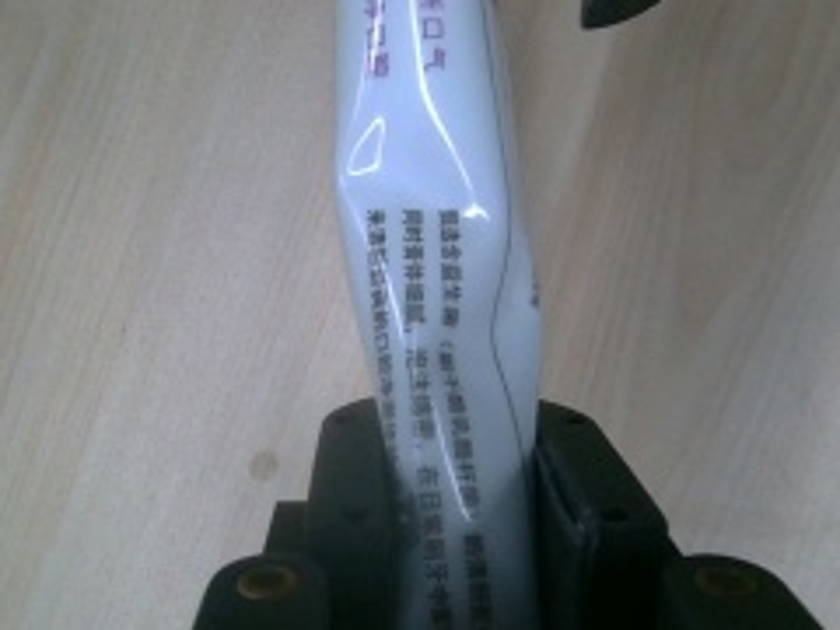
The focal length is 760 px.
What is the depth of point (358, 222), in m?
0.076
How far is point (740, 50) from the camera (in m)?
0.173
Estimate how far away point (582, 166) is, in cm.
17.2
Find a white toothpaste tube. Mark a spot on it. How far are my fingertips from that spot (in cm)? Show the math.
Where the fingertips would meet: pixel (443, 463), depth: about 11.4 cm
White toothpaste tube: pixel (425, 166), depth: about 7.4 cm
Ahead = object depth - fingertip depth = 7.4 - 11.4 = -4.0 cm
Right of the fingertips: about -0.5 cm
Down from the fingertips: about -3.2 cm
Distance = sqrt(ahead^2 + right^2 + down^2) = sqrt((-4.0)^2 + (-0.5)^2 + (-3.2)^2) = 5.1 cm
